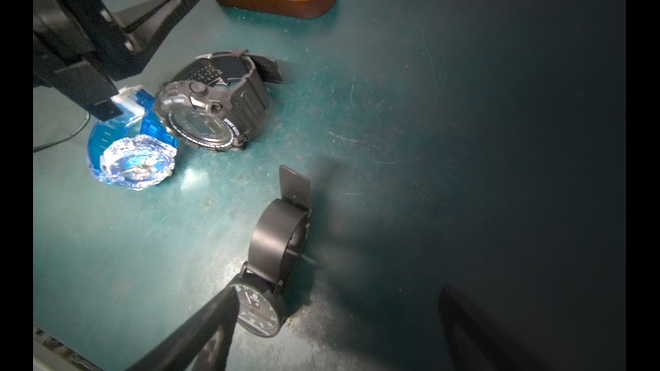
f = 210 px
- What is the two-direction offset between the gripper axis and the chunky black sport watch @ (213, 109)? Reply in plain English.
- 7.6 cm left and 6.8 cm up to line up with the chunky black sport watch @ (213, 109).
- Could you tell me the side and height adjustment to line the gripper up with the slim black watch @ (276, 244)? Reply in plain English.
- It needs 3.3 cm left and 0.9 cm up.
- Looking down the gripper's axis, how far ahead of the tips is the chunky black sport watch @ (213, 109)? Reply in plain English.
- About 6.7 cm, forward only.
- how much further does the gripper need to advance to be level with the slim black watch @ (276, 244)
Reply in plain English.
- The slim black watch @ (276, 244) is 2.3 cm ahead.
